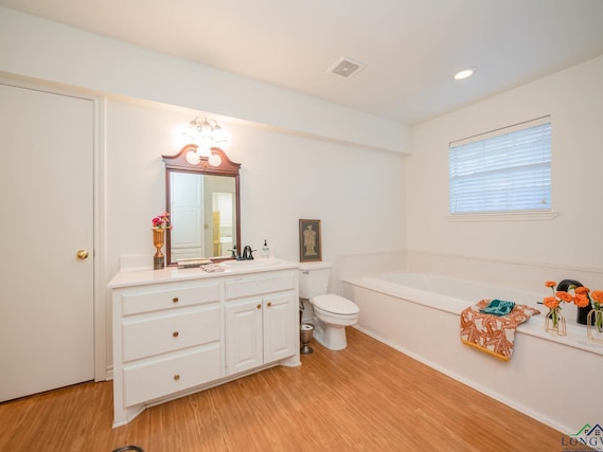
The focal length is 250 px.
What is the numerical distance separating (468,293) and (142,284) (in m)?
3.20

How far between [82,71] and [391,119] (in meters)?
3.19

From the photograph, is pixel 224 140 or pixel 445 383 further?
pixel 224 140

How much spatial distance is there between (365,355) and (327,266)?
91 cm

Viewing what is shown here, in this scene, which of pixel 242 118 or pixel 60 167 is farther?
pixel 242 118

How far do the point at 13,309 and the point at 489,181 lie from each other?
4369mm

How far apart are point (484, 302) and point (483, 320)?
324 mm

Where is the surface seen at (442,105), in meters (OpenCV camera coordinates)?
(1.62, -1.40, 2.95)

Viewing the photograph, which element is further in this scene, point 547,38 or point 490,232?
point 490,232

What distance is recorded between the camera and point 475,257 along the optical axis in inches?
116

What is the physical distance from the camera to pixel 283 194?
2725mm

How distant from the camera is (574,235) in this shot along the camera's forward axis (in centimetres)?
228

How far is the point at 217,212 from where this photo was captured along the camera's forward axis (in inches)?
90.7

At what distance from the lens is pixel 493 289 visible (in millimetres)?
2707

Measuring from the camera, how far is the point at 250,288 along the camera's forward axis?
1.91m

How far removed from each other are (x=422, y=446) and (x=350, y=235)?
214 centimetres

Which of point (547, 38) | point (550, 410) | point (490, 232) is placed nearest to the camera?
point (550, 410)

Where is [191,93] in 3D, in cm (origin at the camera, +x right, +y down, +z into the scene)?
(-93, -111, 207)

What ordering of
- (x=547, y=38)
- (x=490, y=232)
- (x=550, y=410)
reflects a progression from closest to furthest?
(x=550, y=410)
(x=547, y=38)
(x=490, y=232)

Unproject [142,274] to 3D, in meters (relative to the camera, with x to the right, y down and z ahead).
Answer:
(-1.14, 0.35, 1.75)

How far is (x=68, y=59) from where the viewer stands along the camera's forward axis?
5.54 ft

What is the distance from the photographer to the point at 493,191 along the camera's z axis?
2.84 meters

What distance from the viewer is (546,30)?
1807 millimetres
